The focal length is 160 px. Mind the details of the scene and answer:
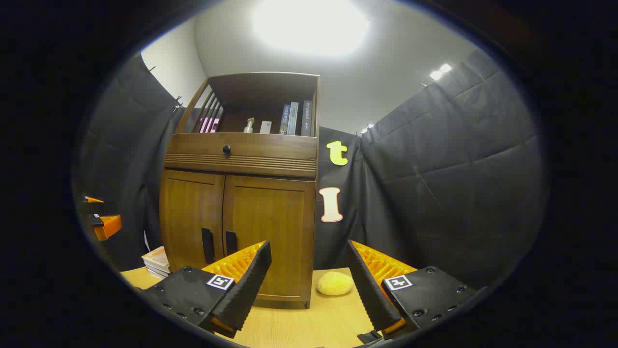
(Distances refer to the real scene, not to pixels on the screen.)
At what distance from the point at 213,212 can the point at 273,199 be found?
195 mm

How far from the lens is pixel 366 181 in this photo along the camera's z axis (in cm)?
116.8

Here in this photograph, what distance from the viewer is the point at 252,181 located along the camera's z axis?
42.3 cm

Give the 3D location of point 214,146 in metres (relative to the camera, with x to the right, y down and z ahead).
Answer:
(-0.304, -0.112, 0.417)

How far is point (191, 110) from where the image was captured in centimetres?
48.8

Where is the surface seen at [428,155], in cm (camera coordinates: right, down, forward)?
(63.3, -13.5, 64.1)

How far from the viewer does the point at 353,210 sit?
120.5 cm

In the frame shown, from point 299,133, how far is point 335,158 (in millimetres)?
681

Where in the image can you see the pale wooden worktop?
(309, 323)

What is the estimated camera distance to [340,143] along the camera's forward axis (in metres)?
1.309

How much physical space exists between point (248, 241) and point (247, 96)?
80.1 centimetres

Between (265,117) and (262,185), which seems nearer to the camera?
(262,185)

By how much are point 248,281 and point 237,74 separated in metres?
0.865

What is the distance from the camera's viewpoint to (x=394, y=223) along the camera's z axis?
34.65 inches

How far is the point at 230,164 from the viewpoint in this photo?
0.415 meters

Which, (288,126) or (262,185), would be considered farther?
(288,126)

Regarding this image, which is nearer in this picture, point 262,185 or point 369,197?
point 262,185

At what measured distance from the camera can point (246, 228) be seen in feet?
1.317
